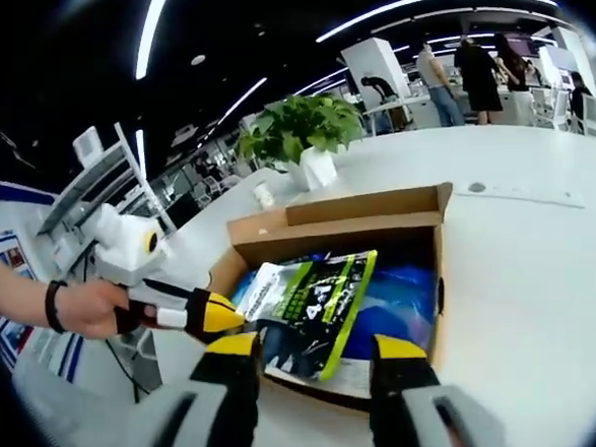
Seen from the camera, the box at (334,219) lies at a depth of 38.3 centimeters.
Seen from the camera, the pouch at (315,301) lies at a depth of 17.4 centimeters.
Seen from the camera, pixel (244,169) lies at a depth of 514.3 centimeters.
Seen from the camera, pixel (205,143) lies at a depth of 548.1 centimeters.
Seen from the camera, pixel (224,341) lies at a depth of 9.3 centimeters.
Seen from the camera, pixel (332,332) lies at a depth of 14.0 centimeters.
